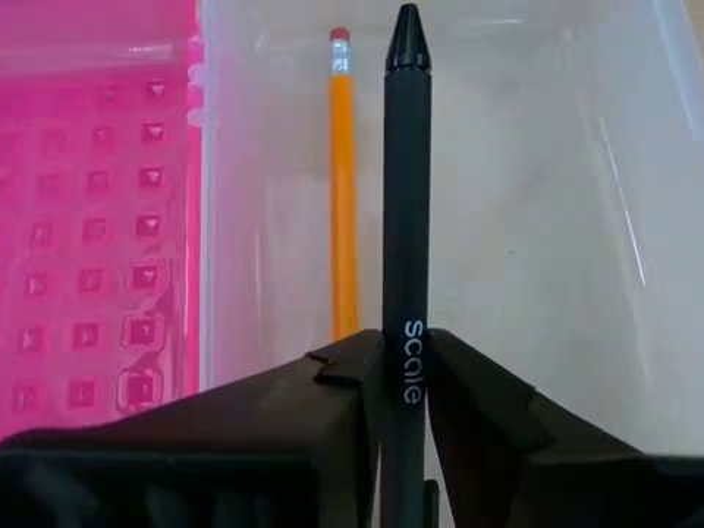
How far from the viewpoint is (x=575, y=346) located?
0.141 m

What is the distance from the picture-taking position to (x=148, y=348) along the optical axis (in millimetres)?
142

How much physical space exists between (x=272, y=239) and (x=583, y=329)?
98 millimetres

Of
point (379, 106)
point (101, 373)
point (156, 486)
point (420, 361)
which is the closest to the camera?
point (156, 486)

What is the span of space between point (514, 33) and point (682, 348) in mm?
116

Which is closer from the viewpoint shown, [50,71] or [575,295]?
[575,295]

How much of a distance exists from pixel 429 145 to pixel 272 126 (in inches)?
2.94

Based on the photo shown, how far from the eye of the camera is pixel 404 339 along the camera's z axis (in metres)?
0.099

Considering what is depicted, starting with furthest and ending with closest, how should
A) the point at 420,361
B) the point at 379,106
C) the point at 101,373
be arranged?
the point at 379,106, the point at 101,373, the point at 420,361

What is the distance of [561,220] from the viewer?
0.152 metres

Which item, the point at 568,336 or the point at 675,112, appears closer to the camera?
the point at 568,336

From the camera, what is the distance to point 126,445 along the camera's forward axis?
3.5 centimetres

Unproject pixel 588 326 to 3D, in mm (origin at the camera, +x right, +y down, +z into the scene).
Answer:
(71, 19, 143)

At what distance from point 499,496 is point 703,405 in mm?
106

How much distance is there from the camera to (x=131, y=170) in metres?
0.158

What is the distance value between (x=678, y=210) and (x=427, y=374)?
0.112 metres

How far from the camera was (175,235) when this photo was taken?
0.151 metres

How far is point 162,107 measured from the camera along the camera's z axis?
0.163 metres

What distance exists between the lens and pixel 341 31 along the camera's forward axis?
0.163 m

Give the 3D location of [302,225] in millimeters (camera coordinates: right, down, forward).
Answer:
(-16, -12, 150)

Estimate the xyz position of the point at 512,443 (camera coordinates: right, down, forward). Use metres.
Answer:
(0.021, 0.024, 0.063)

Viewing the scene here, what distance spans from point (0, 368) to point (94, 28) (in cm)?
11.3

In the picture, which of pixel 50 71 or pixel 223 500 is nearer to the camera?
pixel 223 500
